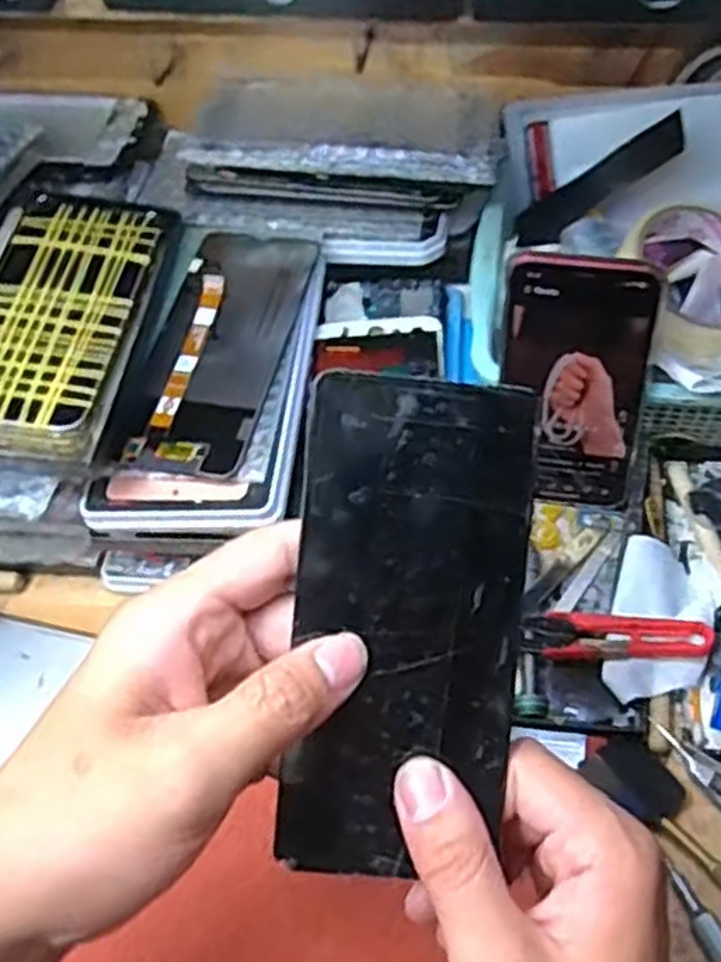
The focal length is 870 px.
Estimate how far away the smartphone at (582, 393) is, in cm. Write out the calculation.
Edges: (586, 255), (559, 500)
Actual size parallel to the image plane ≈ 12.9 cm
Size in the image = √((586 − 559)² + (500 − 255)²) = 246 px
Depth = focal length × actual size ÷ size in the image = 870 × 12.9 ÷ 246 = 45.6 cm
